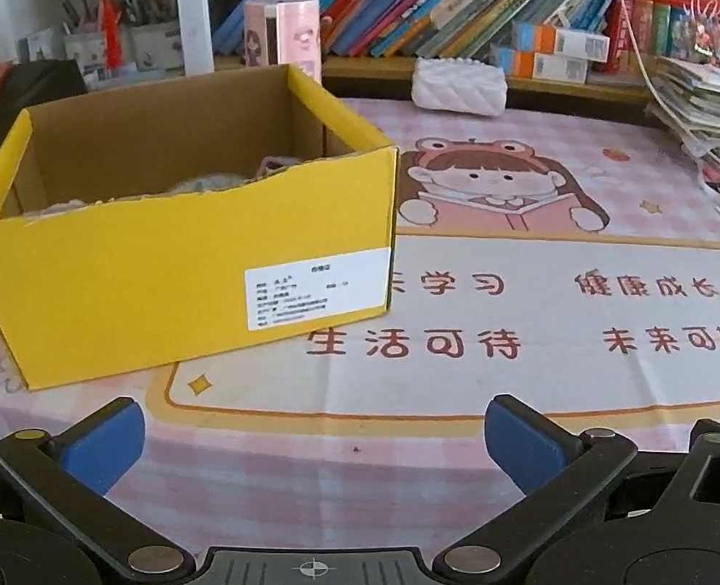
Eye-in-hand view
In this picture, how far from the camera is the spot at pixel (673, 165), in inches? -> I'd say 23.4 inches.
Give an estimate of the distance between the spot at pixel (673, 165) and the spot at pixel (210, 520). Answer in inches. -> Roughly 25.4 inches in a straight line.
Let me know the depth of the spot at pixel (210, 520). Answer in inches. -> Close to 12.0 inches.
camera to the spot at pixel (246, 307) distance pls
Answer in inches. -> 11.9 inches, roughly.
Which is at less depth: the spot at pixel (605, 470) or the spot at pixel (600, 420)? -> It looks like the spot at pixel (605, 470) is nearer.
